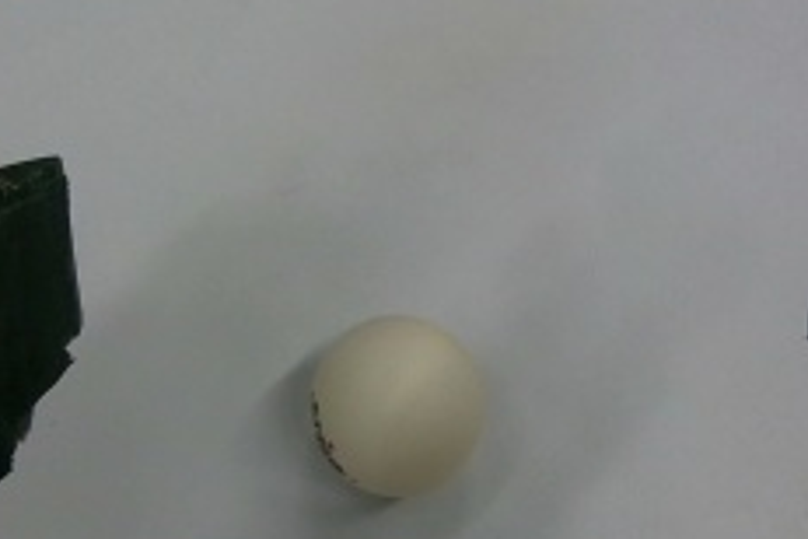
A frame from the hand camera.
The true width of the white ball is 3.8cm.
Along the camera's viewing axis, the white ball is 15.8cm out.
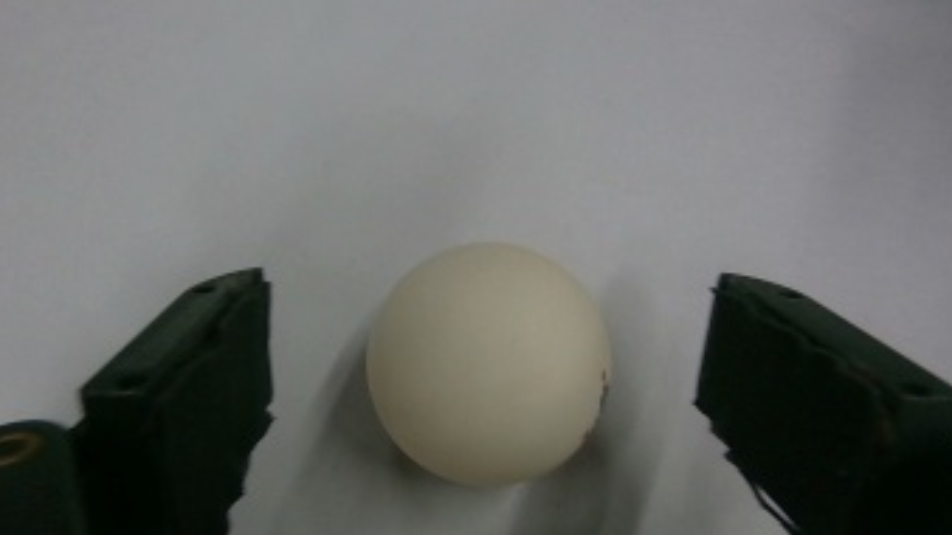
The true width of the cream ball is 3.7cm.
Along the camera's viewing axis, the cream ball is 8.5cm out.
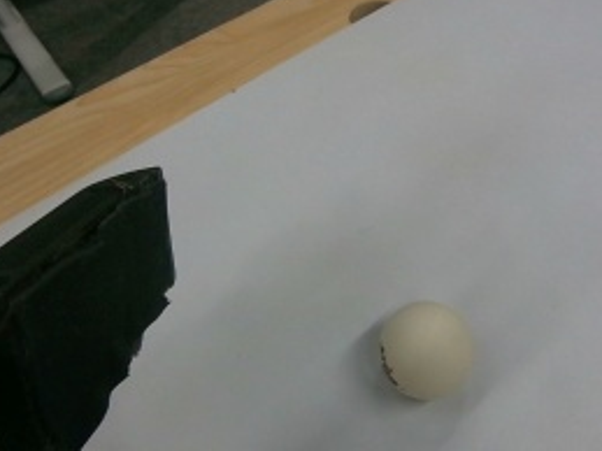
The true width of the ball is 3.9cm.
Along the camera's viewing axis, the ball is 19.9cm out.
